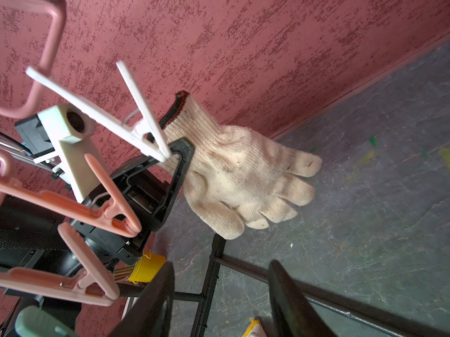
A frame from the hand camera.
Q1. What advance is still needed to bring the fingertips level with the glove located at 240,185 in centimeters? Spell it out.
A1. Ten centimetres.

Q2. Left or right: where is the glove located at 240,185 relative to the jaws?
A2. Right.

